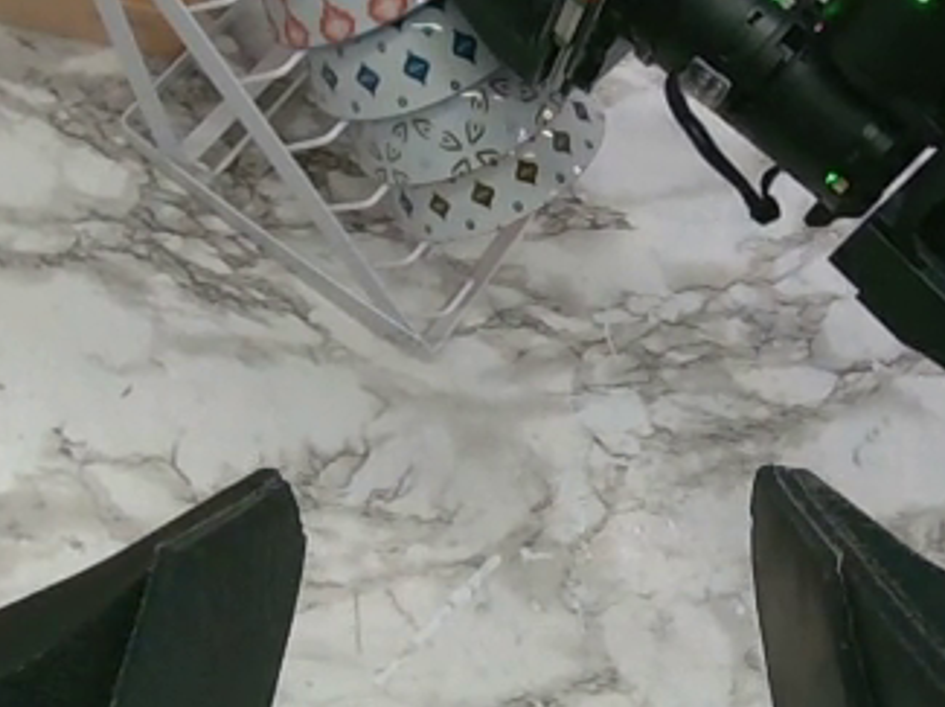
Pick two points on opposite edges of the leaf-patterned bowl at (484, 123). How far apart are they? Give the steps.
Physical size: about 3.0 cm
Edge pixels: (443, 104), (467, 169)
Size in the image = sqrt((467 - 443)^2 + (169 - 104)^2) = 69 px
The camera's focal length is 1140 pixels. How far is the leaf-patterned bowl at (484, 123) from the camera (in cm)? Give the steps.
Depth = focal length * physical size / size in the image = 1140 * 3.0 / 69 = 49.6 cm
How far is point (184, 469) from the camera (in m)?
0.545
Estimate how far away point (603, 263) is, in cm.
67.7
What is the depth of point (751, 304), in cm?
71.6
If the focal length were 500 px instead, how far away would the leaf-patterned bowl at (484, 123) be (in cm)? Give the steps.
Depth = focal length * physical size / size in the image = 500 * 3.0 / 69 = 21.7 cm
